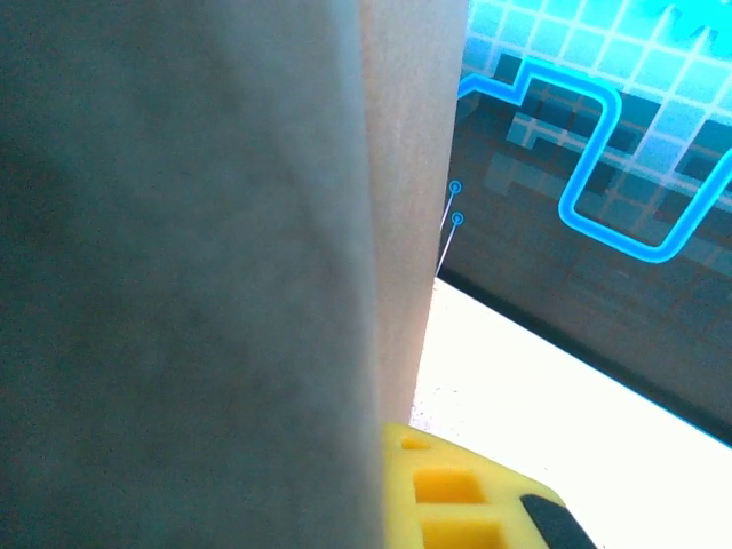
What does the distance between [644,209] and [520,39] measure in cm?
22.9

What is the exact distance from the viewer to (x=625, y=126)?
1.506 feet

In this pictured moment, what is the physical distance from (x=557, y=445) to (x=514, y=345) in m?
0.138

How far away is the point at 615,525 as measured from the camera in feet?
1.257

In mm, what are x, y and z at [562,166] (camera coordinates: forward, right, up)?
(508, 222, 129)

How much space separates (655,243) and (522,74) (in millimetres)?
236

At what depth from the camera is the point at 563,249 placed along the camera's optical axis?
0.540 meters

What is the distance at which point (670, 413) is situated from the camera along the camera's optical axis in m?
0.534

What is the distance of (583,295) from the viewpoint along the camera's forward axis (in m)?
0.545

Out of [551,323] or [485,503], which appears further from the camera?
[551,323]

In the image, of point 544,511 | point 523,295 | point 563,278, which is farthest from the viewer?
point 523,295

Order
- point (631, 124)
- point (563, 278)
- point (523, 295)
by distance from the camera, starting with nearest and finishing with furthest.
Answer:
point (631, 124)
point (563, 278)
point (523, 295)

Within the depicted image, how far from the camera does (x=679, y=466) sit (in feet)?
1.476

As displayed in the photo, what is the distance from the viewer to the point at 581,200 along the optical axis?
1.668 ft

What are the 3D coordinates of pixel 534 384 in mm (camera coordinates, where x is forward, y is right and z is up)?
(502, 188, -119)

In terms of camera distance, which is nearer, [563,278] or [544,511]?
[544,511]

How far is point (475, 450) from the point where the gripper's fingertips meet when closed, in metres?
0.360

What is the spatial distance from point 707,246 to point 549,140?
195 millimetres

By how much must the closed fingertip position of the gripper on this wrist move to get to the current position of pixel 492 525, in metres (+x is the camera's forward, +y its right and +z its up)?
(-0.035, 0.015, 0.003)

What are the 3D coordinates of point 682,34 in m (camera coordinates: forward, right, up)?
(0.408, 0.289, 0.225)

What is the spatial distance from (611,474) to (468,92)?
0.445 meters

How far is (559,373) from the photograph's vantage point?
52.6 centimetres

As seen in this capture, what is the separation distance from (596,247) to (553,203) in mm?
72

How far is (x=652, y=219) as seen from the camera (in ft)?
1.552

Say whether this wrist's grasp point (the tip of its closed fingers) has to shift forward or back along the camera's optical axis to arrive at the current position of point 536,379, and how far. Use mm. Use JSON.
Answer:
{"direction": "forward", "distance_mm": 418}

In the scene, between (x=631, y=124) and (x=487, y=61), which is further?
(x=487, y=61)

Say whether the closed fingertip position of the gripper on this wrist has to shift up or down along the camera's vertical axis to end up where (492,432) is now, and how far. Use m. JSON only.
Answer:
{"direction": "down", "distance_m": 0.116}
